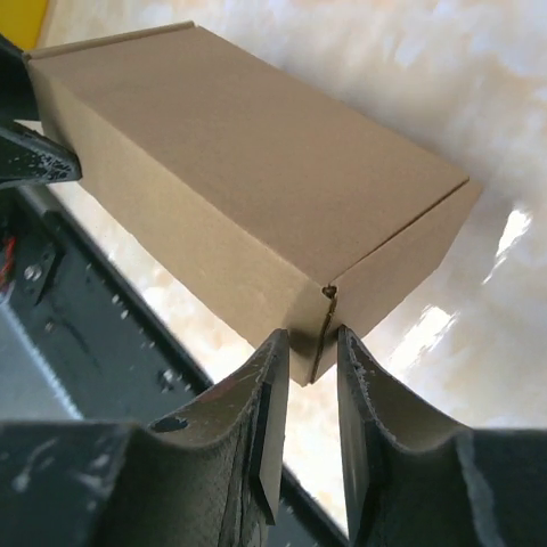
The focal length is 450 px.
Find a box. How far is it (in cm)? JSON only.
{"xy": [299, 217], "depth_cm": 14.4}
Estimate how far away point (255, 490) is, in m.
0.075
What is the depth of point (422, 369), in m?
0.243
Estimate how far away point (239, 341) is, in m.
0.306
